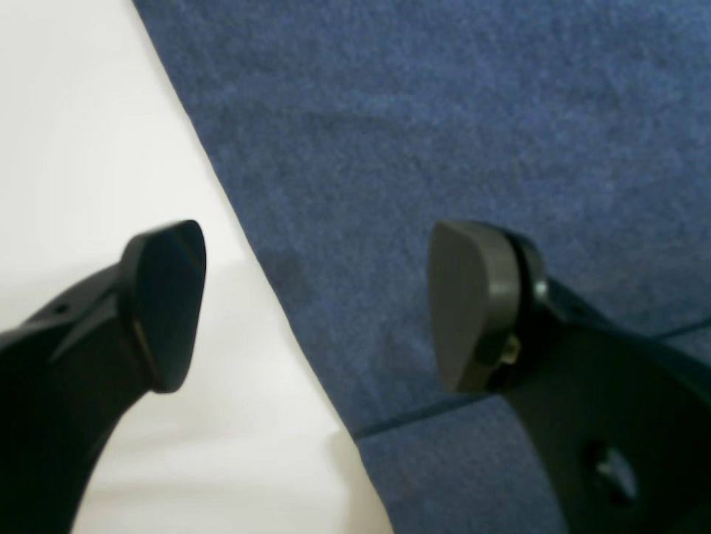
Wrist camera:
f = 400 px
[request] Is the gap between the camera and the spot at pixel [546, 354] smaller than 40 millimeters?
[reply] no
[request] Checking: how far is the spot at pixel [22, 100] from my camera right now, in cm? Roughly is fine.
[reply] approximately 19 centimeters
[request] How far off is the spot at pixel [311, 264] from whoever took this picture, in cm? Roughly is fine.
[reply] approximately 18 centimeters
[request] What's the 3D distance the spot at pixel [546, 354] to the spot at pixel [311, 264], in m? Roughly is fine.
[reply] approximately 0.12 meters
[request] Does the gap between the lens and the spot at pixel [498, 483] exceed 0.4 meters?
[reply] no
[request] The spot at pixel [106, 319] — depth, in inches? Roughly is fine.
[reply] approximately 3 inches
